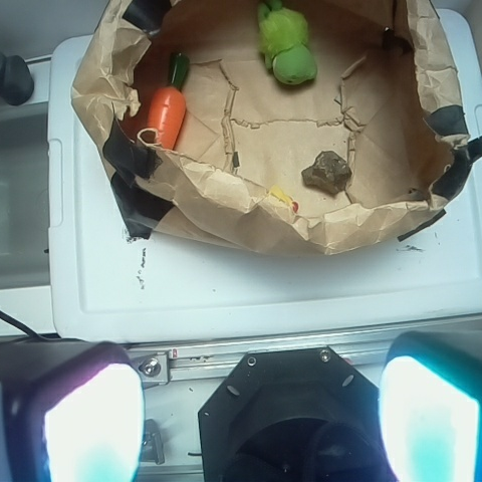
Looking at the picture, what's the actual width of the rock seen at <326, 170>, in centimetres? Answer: 3.5 cm
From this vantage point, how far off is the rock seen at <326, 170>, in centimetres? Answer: 28.7 cm
